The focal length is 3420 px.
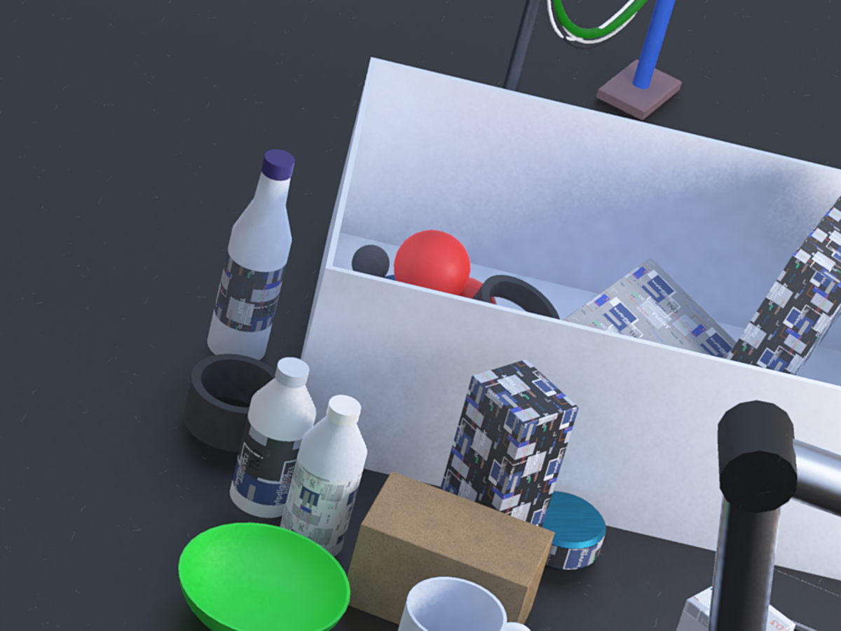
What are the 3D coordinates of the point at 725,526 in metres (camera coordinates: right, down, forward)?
(0.252, 0.174, 2.822)

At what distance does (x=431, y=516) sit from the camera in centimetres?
315.0

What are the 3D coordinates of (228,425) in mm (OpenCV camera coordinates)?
(-185, 106, 3304)

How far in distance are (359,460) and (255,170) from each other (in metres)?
0.653

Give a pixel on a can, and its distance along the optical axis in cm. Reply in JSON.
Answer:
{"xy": [573, 531], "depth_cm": 327.9}

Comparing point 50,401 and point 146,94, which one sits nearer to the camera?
point 50,401

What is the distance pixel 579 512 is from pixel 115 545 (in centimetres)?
45.8

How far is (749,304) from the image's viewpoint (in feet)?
12.032

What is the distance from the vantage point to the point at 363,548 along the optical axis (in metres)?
3.133

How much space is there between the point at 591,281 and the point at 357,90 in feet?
1.368

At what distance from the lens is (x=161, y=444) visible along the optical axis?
3307 mm

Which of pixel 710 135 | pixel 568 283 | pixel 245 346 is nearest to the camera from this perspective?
pixel 245 346

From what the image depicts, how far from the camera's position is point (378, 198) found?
3.637 m

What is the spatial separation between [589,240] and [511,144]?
14.3cm

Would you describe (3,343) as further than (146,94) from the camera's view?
No

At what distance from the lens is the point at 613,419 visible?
10.775ft

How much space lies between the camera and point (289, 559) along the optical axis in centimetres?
317.3

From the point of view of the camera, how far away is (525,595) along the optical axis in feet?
10.182
